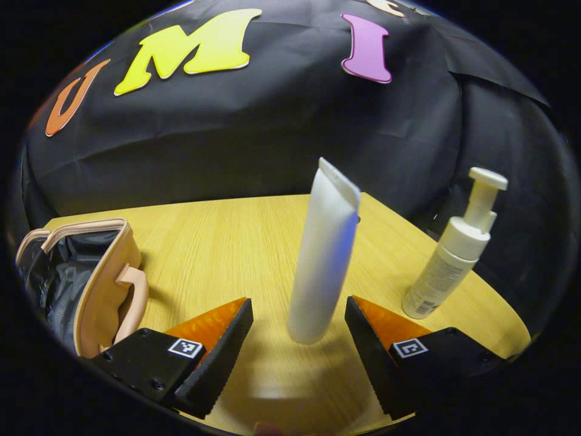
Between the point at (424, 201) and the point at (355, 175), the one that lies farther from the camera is the point at (424, 201).
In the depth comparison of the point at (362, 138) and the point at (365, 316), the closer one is the point at (365, 316).
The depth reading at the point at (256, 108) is 0.340m.
